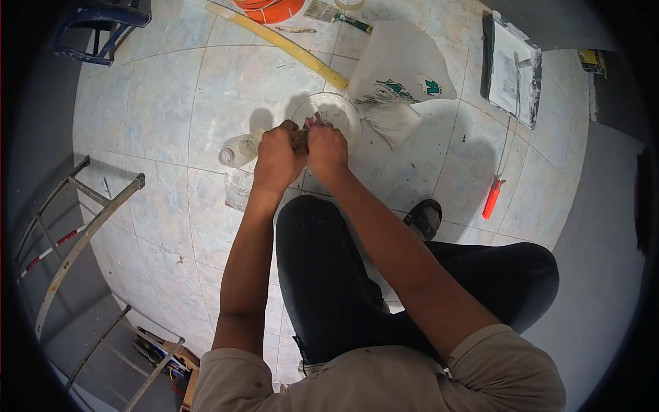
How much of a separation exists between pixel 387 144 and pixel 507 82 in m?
0.51

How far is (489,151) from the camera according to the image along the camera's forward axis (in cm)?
53.8

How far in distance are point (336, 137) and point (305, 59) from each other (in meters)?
0.26

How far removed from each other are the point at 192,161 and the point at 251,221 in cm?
43.6

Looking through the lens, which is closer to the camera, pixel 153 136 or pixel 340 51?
pixel 340 51

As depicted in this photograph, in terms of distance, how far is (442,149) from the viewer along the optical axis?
0.54m

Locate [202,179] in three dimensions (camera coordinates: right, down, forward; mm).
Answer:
(-406, -73, 583)

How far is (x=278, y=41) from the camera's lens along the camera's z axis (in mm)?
416

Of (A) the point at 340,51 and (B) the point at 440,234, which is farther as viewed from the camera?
(B) the point at 440,234

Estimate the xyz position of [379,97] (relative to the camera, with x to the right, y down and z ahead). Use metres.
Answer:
(0.116, -0.243, 0.435)

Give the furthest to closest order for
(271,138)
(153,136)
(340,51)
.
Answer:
(153,136) → (340,51) → (271,138)

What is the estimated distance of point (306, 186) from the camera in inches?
23.29

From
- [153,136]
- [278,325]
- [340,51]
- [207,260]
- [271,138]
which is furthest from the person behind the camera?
[278,325]

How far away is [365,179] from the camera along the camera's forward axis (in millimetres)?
589

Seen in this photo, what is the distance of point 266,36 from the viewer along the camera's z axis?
1.346 ft

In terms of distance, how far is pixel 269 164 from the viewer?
12.59 inches

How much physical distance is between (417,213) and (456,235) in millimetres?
223

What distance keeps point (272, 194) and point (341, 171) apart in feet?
0.44

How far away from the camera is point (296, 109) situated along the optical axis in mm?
509

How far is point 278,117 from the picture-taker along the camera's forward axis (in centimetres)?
52.1

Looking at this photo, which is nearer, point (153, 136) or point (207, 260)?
point (153, 136)

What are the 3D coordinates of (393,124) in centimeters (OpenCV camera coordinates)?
(16.3, -19.9, 49.2)

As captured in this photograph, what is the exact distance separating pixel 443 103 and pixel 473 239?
0.51 metres
